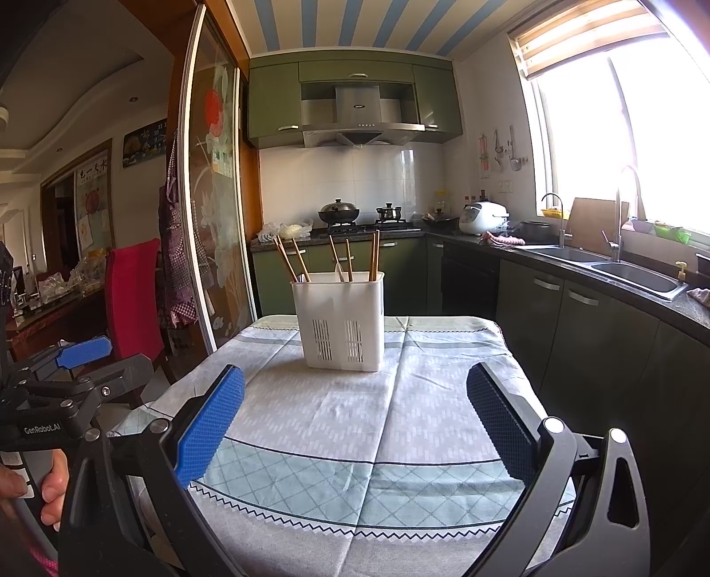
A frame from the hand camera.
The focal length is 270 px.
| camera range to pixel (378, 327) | 0.417 m. |
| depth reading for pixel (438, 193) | 2.361 m. |
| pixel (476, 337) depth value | 0.525 m. |
